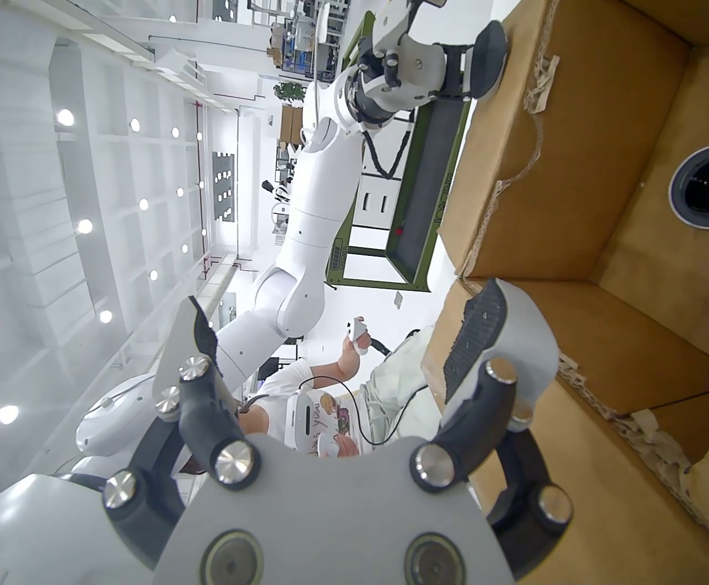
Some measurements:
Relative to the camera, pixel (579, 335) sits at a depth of 17.1cm.
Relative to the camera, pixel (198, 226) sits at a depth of 645.6cm.
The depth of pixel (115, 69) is 391.0cm.
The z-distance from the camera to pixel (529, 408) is 7.3cm.
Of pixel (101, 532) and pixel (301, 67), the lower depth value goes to pixel (101, 532).
